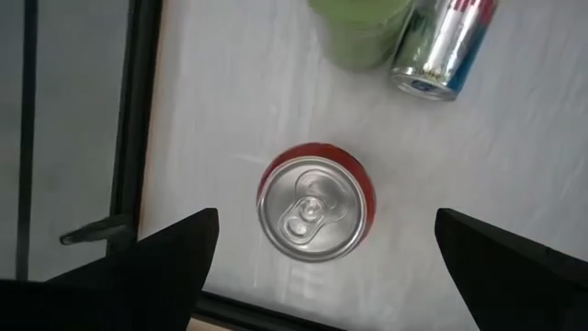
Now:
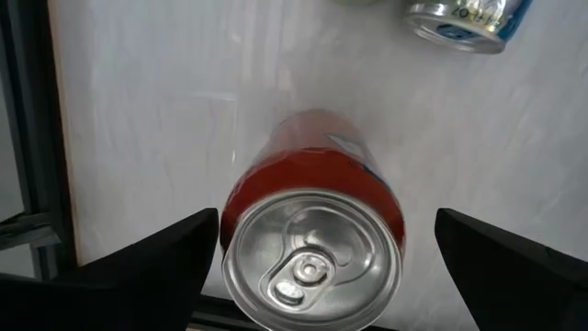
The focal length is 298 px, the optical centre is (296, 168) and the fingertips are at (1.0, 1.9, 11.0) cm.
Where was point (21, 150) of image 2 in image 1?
[118, 166]
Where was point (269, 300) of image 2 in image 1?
[282, 235]
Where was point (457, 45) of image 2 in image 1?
[427, 96]
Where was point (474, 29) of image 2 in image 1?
[432, 83]
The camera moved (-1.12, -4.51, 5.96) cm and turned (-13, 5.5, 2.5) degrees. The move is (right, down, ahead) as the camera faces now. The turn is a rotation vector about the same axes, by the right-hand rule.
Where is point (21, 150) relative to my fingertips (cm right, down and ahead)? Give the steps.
Match in image 1: (118, 166)
Lens distortion: small
Corrected for the turn = (118, 166) rotated by (13, -5.5, -2.5) degrees = (70, 104)
Disparity in x = 70 - 21 = 49 px
Pixels from centre = 70 - 296 = -226 px
Depth = (focal length * move right - pixels from centre * move ahead) / disparity = (298 * (-1.12) - (-226) * 5.96) / 49 = (-333.76 - (-1346.96)) / 49 = 1013.2 / 49 = 20.7 cm
Right of the camera ~ -19.4 cm
Down from the camera ~ -1.3 cm
Offset = (right, down, depth) - fingertips = (-19.4, -1.3, 20.7) - (1.0, 1.9, 11.0) = (-20.4, -3.2, 9.7) cm
If I closed now, would that point be between the fingertips? no
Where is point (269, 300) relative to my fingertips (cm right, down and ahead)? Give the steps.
Match in image 1: (282, 235)
Lens distortion: small
Corrected for the turn = (282, 235) rotated by (13, -5.5, -2.5) degrees = (255, 168)
Disparity in y = 168 - 300 = -132 px
Pixels from centre = 168 - 168 = 0 px
Depth = (focal length * move down - pixels from centre * move ahead) / disparity = (298 * (-4.51) - 0 * 5.96) / (-132) = (-1343.98 - 0) / (-132) = -1343.98 / (-132) = 10.2 cm
Right of the camera = (x - centre x) * depth / focal length = (269 - 296) * 10.2 / 298 = -0.9 cm
Down from the camera = (y - centre y) * depth / focal length = (300 - 168) * 10.2 / 298 = 4.5 cm
Offset = (right, down, depth) - fingertips = (-0.9, 4.5, 10.2) - (1.0, 1.9, 11.0) = (-1.9, 2.6, -0.8) cm
If I closed now, would that point be between the fingertips? no
